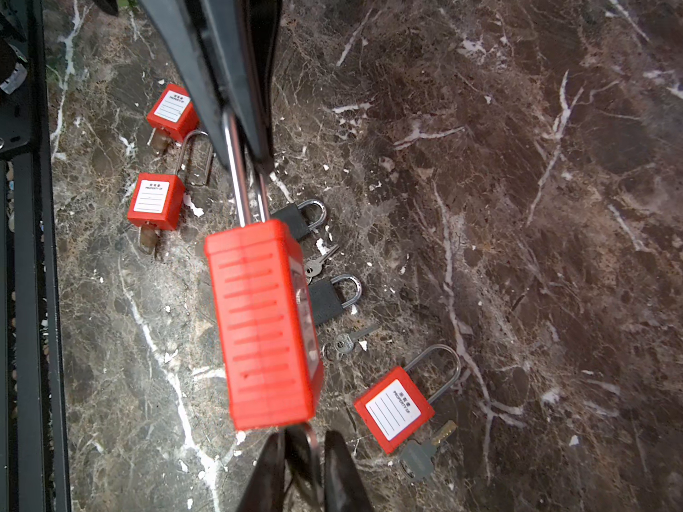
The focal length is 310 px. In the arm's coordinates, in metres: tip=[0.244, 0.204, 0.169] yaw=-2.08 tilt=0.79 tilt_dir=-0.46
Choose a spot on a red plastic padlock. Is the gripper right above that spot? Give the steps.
Red plastic padlock: pixel (263, 322)
Where the gripper would land: (298, 448)
Error right in the picture: about -0.006 m
Error up in the picture: about 0.031 m
Picture right, in the arm's axes = (cos(yaw), sin(yaw)) = (cos(-2.08), sin(-2.08)) = (-0.487, -0.873)
Picture up, in the arm's axes = (-sin(yaw), cos(yaw)) = (0.873, -0.487)
Move = error right * picture right + error up * picture up = -0.006 * (-0.487, -0.873) + 0.031 * (0.873, -0.487) = (0.030, -0.010) m
New position = tip + move = (0.244, 0.204) + (0.030, -0.010) = (0.274, 0.194) m
Length of the move = sqrt(0.030^2 + (-0.010)^2) = 0.032 m
Lined up (within 0.02 m)? 0.032 >= 0.02, so no
